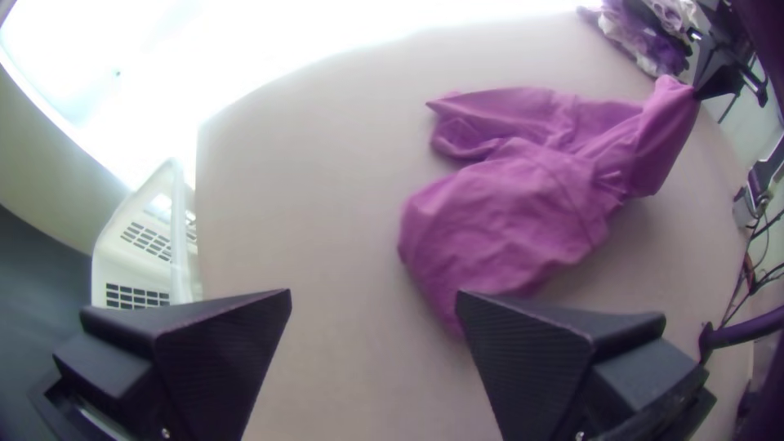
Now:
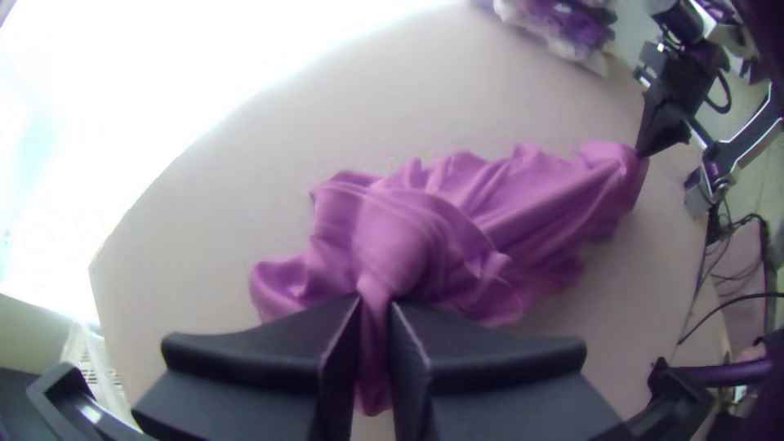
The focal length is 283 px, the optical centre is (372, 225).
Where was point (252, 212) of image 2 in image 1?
[399, 94]
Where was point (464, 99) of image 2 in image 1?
[571, 72]
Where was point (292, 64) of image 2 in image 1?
[437, 17]
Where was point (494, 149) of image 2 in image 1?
hidden
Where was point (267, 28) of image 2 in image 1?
out of view
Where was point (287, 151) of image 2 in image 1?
[434, 65]
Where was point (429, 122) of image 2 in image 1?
[546, 77]
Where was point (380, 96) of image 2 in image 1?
[510, 52]
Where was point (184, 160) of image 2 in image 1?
[331, 55]
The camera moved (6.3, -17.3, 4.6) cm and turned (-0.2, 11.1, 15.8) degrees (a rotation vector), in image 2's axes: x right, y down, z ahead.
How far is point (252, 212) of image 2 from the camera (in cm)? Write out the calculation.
In image 1: (399, 94)
Lens distortion: too large to triangulate
Depth by eye ~ 33.2 cm
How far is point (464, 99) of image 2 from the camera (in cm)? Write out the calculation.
In image 1: (571, 72)
Lens distortion: too large to triangulate
Depth by eye ~ 36.1 cm
